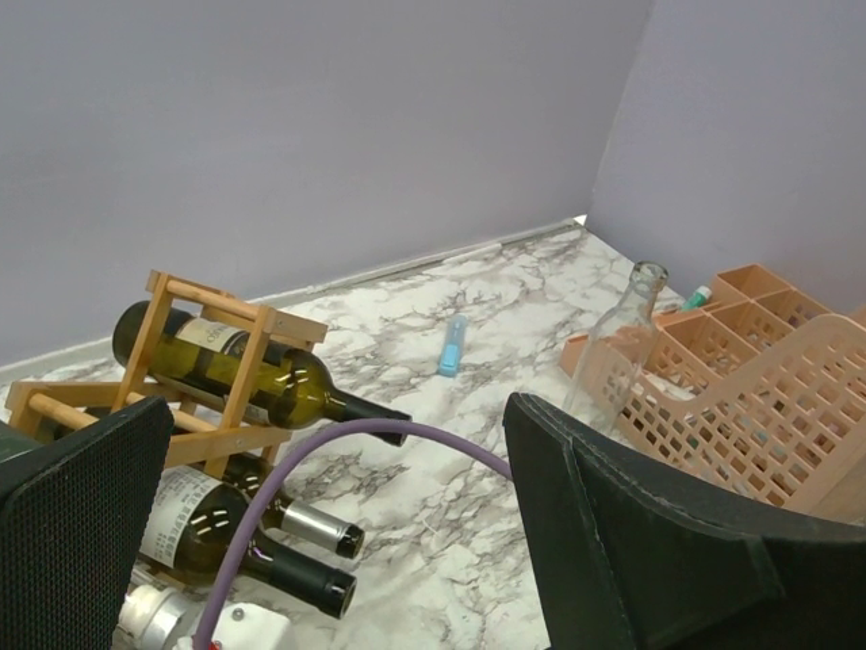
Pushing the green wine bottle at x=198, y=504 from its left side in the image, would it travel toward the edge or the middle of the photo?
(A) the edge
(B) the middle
(B) the middle
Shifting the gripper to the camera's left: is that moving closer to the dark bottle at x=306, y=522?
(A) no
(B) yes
(B) yes
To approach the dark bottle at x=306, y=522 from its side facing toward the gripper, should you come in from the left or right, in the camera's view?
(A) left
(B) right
(B) right
